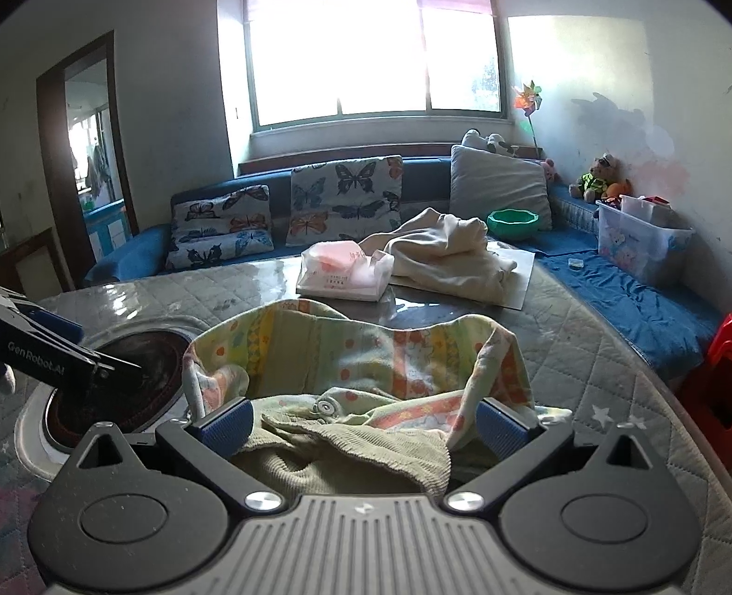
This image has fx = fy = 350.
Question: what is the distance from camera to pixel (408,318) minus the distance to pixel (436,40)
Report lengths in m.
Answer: -1.80 meters

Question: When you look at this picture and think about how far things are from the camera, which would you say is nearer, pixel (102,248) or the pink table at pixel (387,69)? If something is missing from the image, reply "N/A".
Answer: N/A

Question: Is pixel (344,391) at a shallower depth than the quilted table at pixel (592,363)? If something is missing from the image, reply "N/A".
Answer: yes

